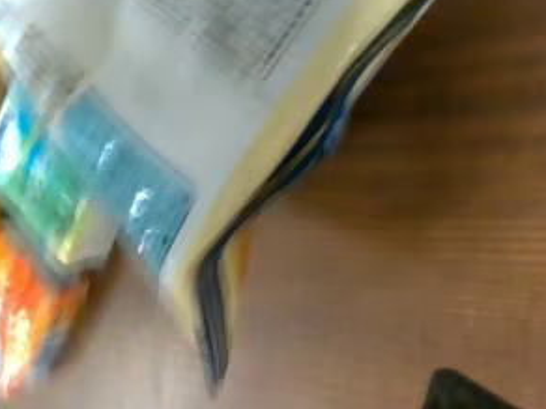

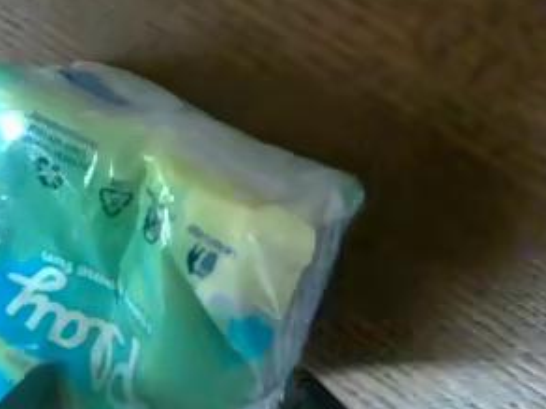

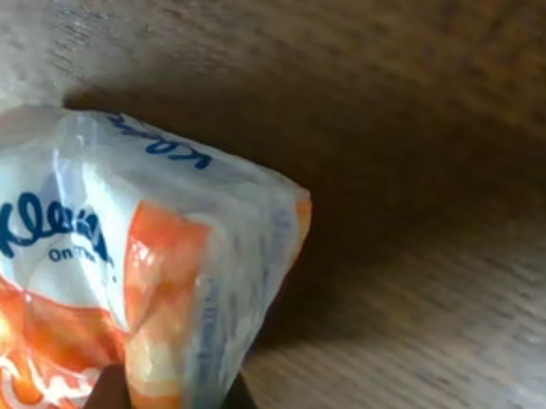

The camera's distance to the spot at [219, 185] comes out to 8.0 cm.
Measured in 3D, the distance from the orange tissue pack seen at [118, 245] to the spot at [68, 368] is 2.9 cm.
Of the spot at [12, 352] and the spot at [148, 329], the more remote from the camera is the spot at [12, 352].
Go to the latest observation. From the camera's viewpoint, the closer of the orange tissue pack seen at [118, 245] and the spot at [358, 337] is the orange tissue pack seen at [118, 245].
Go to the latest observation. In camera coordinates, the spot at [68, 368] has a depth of 9.1 cm.
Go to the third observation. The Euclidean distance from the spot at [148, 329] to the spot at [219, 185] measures 2.1 cm.
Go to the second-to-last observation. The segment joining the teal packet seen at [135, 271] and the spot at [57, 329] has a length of 1.5 cm.
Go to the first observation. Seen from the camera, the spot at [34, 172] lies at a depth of 23.5 cm.
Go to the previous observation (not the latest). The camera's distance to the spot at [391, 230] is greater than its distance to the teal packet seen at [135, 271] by 2.3 cm.
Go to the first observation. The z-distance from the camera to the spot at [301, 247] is 21.0 cm.
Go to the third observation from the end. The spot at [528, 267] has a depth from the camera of 17.2 cm.
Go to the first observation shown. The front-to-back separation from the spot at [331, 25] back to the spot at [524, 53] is 2.3 cm.
